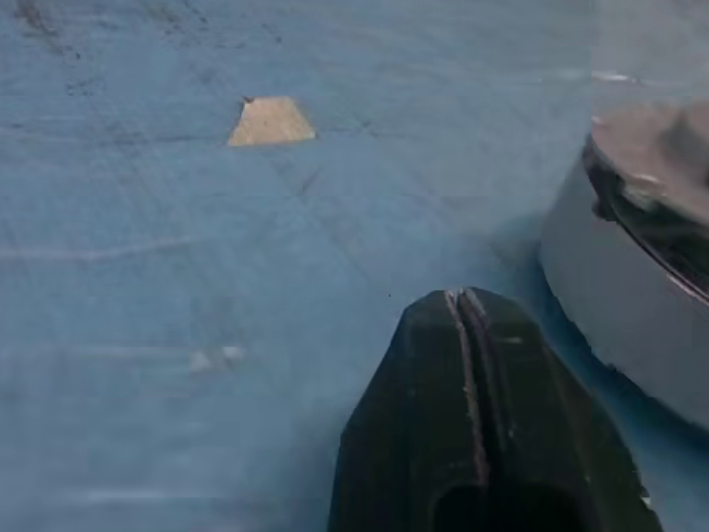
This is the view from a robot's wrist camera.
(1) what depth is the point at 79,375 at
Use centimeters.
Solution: 10.4 cm
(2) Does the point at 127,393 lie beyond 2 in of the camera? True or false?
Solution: true
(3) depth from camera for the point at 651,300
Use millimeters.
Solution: 119 mm
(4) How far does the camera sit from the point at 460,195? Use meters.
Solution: 0.181 m
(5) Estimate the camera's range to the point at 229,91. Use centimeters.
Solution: 19.6 cm
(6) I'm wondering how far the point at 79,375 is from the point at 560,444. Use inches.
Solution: 3.1 in
